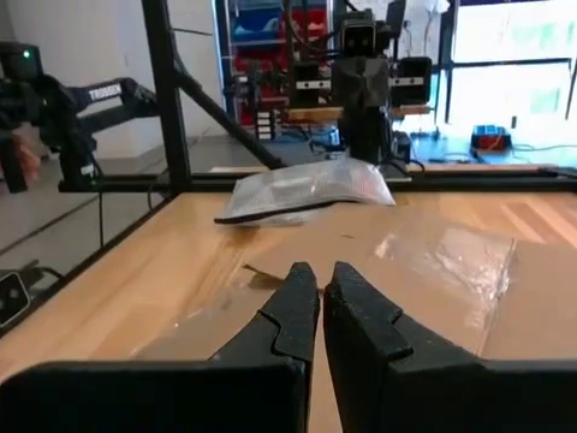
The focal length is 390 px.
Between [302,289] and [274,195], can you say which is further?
[274,195]

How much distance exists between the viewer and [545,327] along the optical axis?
0.337 meters

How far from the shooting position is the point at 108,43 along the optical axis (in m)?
3.876

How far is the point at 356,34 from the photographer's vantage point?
526 millimetres

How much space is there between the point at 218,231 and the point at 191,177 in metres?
0.250

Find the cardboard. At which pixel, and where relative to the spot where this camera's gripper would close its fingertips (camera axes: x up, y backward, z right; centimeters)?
(561, 295), offset (-5.9, -27.2, 25.9)

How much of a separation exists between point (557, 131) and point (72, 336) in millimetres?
4778

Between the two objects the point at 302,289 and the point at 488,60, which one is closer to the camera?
the point at 302,289

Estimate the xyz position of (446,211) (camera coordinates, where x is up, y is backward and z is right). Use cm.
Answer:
(0.9, -62.0, 25.1)

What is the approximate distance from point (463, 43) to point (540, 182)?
3855mm

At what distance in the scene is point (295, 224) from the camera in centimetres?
57.9

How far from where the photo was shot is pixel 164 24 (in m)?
0.656

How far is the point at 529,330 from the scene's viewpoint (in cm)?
33.4

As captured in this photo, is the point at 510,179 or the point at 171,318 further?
the point at 510,179

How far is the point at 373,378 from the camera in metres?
0.061

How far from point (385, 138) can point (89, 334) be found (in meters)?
0.525

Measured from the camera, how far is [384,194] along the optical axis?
0.571m

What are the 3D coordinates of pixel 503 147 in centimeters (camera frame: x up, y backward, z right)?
(64.3, -361.7, 199.6)
